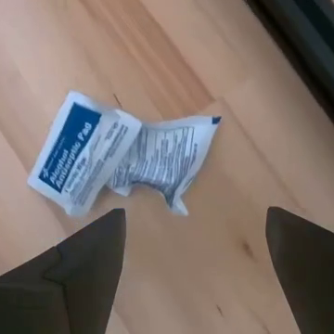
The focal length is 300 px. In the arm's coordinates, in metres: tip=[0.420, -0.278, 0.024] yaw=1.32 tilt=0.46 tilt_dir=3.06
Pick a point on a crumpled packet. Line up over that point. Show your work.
Crumpled packet: at (121, 161)
Going straight down, the gripper lands at: (200, 214)
Gap right in the image ≈ -0.034 m
Gap up in the image ≈ 0.023 m
Image right, in the arm's axes = (cos(yaw), sin(yaw)) = (cos(1.32), sin(1.32)) = (0.248, 0.969)
Image up, in the arm's axes = (-sin(yaw), cos(yaw)) = (-0.969, 0.248)
Move = gap right * image right + gap up * image up = -0.034 * (0.248, 0.969) + 0.023 * (-0.969, 0.248) = (-0.031, -0.027) m
New position = tip + move = (0.420, -0.278) + (-0.031, -0.027) = (0.389, -0.305) m
Length of the move = sqrt((-0.031)^2 + (-0.027)^2) = 0.041 m
Lined up before moving (within 0.02 m)? 0.041 >= 0.02, so no
